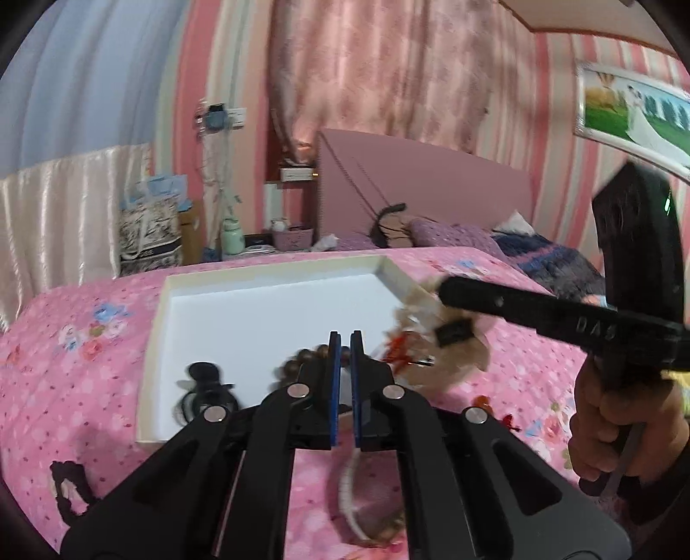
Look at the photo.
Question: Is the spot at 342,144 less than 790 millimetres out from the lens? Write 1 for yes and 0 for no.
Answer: 0

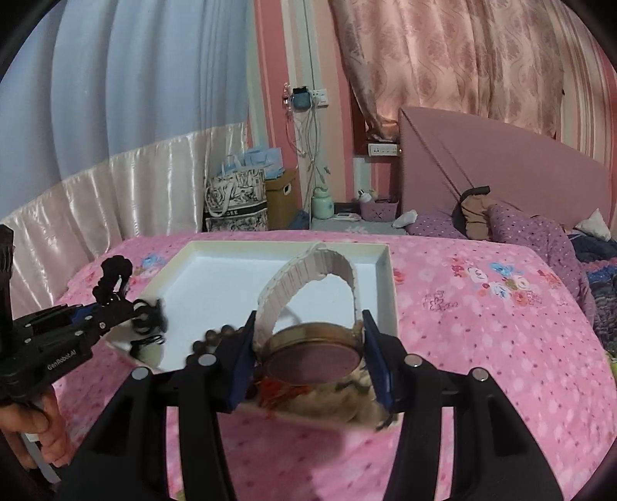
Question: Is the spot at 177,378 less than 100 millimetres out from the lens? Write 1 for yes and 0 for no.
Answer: 1

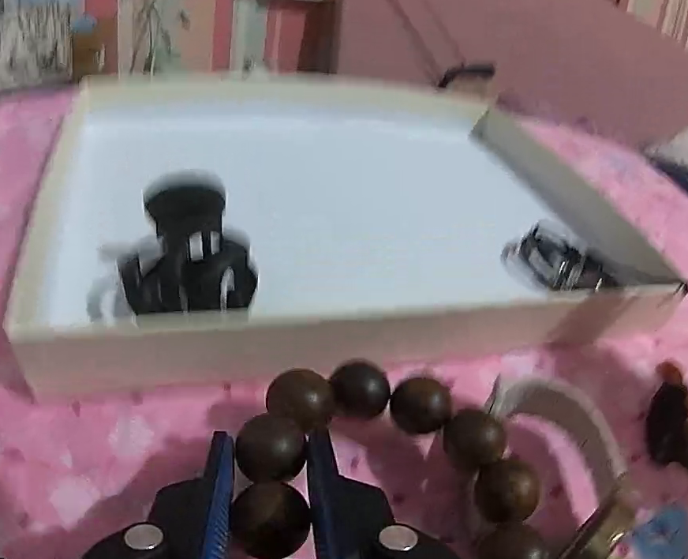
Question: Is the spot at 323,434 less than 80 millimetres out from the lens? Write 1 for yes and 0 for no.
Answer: 0

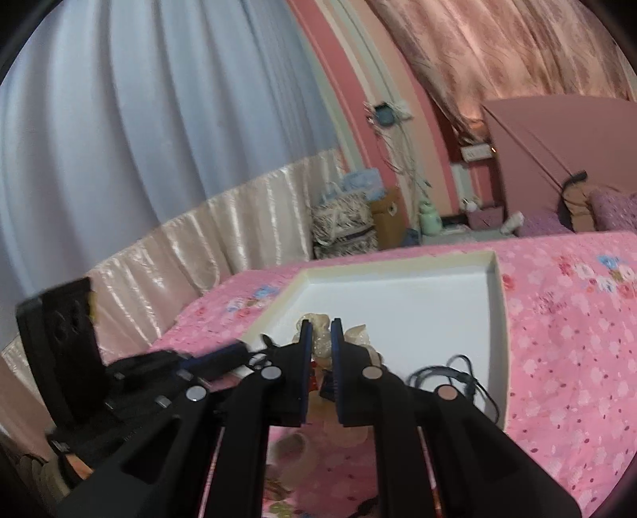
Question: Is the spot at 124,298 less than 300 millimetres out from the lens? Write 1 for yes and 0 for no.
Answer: 0

